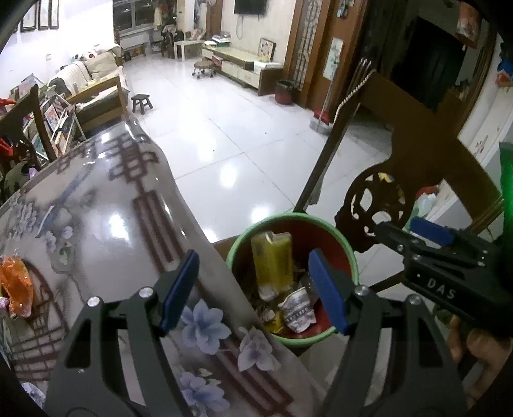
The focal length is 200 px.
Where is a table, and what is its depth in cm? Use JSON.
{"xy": [96, 225], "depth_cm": 23.5}
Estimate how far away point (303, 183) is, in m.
1.380
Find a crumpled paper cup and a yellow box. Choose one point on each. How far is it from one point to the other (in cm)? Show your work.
Crumpled paper cup: pixel (298, 310), depth ≈ 33.7 cm
Yellow box: pixel (273, 260), depth ≈ 33.7 cm
Difference across the image ≈ 12.1 cm
Depth difference = 33.7 - 33.7 = 0.0 cm
Total distance = √(difference across the image² + depth difference²) = √(12.1² + 0.0²) = 12.1 cm
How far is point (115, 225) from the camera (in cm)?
24.0
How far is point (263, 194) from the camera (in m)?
1.286
